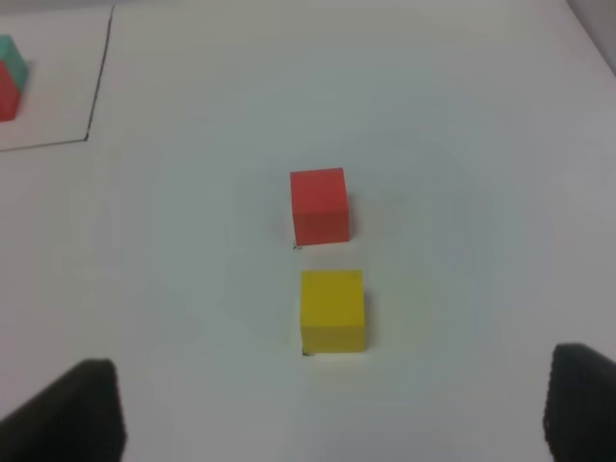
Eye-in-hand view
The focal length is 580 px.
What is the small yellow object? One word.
Block
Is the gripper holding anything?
No, it's empty.
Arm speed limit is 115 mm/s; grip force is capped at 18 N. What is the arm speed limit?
115 mm/s
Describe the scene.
A red block and a yellow block sit near the middle of a pale, smooth surface. Dark, blurry gripper fingers show at the lower left and lower right corners. At the upper left, part of a red and green object sits in an area marked off by thin dark lines.
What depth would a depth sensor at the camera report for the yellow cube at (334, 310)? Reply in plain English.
0.358 m, roughly.
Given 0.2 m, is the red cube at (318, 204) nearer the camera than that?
No
